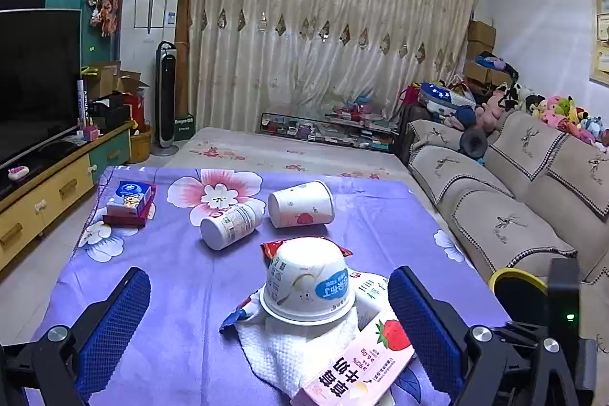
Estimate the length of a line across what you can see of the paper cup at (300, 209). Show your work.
Real span ≈ 6.1 cm
Endpoints: (298, 185), (302, 225)
Span in the image = √((302 − 298)² + (225 − 185)²) = 40 px
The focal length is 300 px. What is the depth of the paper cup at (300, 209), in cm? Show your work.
Distance from the camera = focal length × real span / span in the image = 300 × 6.1 / 40 = 45.8 cm
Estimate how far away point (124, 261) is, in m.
0.346
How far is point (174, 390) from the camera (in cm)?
21.0
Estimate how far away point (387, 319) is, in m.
0.220
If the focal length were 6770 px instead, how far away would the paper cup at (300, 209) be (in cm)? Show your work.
Distance from the camera = focal length × real span / span in the image = 6770 × 6.1 / 40 = 1032.4 cm
